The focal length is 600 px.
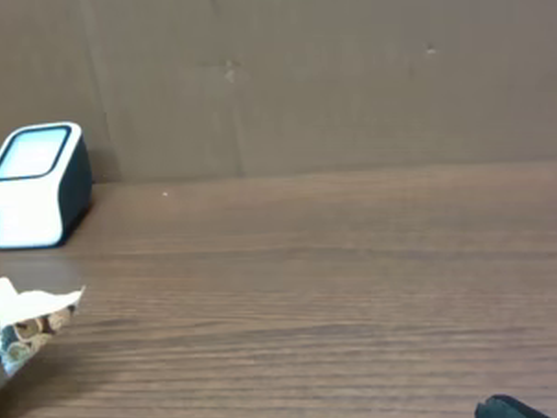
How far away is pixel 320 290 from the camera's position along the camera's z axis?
44.8 cm

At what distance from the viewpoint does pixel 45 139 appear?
1.945 ft

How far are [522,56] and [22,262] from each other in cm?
49.2

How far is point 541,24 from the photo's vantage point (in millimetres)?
550

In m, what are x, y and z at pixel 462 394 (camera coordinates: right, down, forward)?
(0.099, 0.102, 0.345)

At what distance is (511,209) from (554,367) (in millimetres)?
192

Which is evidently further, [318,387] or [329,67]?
[329,67]

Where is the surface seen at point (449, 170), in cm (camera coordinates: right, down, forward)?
(16.1, -3.7, 60.4)

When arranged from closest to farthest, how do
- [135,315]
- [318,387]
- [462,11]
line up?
[318,387]
[135,315]
[462,11]

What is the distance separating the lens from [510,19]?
0.552 meters

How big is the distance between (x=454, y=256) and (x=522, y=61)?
0.212 meters

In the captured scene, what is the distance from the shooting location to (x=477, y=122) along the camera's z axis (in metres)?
0.597

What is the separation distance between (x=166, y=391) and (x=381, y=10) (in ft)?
1.274

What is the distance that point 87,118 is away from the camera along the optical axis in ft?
2.158

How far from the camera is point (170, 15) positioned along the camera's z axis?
0.590m

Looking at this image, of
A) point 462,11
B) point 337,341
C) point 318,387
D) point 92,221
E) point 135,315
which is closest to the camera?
point 318,387

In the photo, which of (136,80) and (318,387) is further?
(136,80)

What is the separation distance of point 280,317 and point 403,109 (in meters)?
0.274

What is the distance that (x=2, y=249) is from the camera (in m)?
0.564

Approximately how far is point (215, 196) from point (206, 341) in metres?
0.235

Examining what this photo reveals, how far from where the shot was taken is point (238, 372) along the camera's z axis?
0.376 m

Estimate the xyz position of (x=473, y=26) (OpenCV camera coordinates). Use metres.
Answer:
(0.170, -0.162, 0.558)

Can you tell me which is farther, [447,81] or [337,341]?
[447,81]
